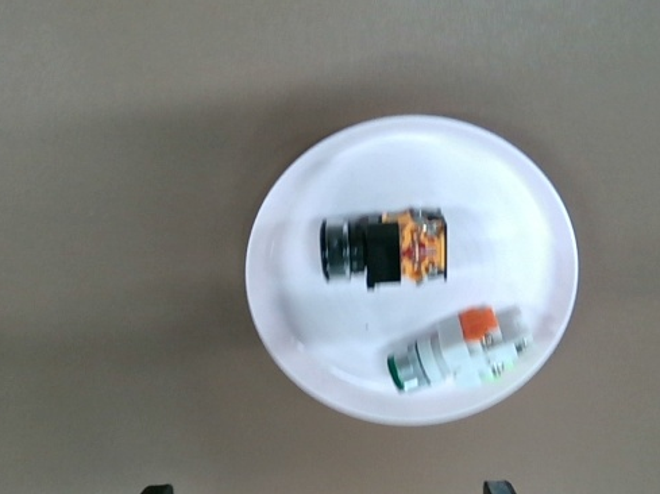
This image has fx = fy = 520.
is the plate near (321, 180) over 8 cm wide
Yes
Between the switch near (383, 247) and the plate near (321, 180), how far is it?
They're about 5 cm apart.
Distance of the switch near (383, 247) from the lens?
Roughly 27 cm from the viewpoint.
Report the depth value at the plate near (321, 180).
It's roughly 28 cm from the lens.
